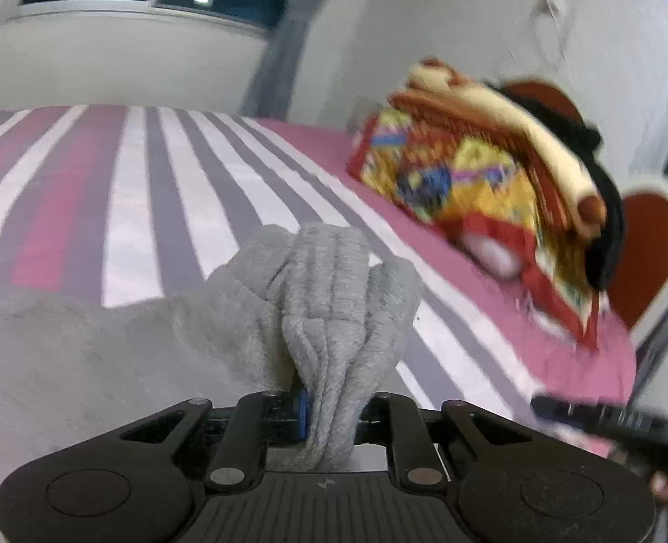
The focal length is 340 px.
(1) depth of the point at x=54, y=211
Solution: 309 millimeters
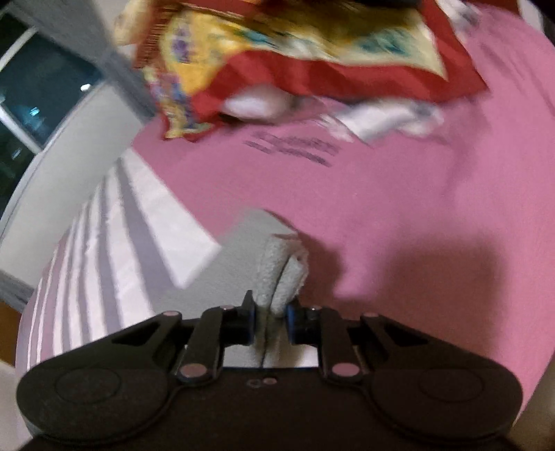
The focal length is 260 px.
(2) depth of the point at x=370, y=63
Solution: 217 millimeters
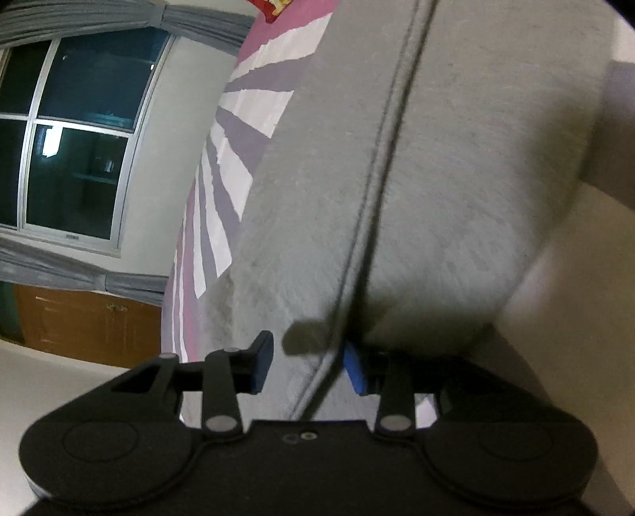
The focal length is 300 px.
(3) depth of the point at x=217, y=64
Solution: 1445 millimeters
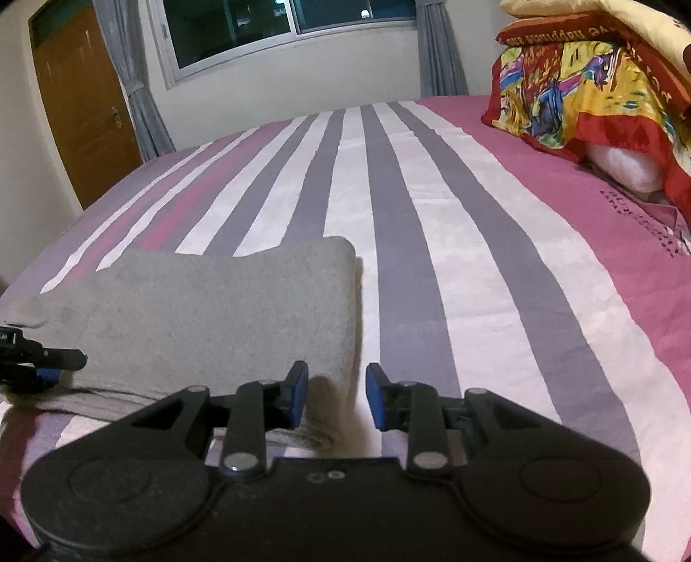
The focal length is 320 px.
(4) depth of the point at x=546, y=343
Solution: 172 millimeters
